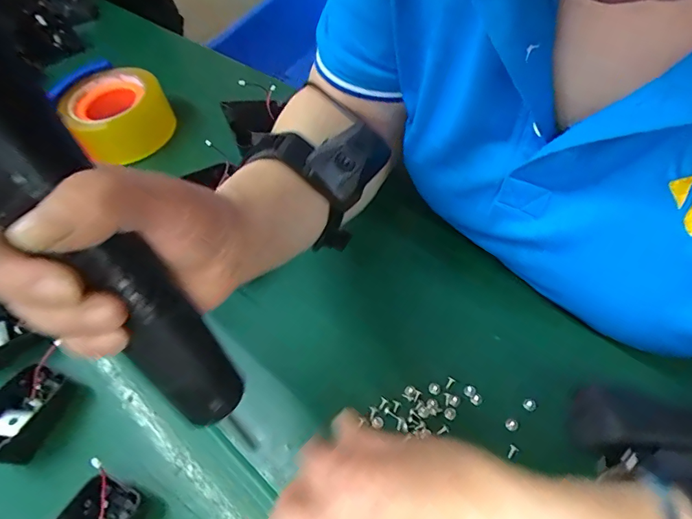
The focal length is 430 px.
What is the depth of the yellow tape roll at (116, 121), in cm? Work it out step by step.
Edges: (71, 133), (162, 88)
Real span ~ 10.6 cm
Apparent span = sqrt((162 - 71)**2 + (133 - 88)**2) = 102 px
Distance = focal length * real span / apparent span = 430 * 10.6 / 102 = 44.7 cm
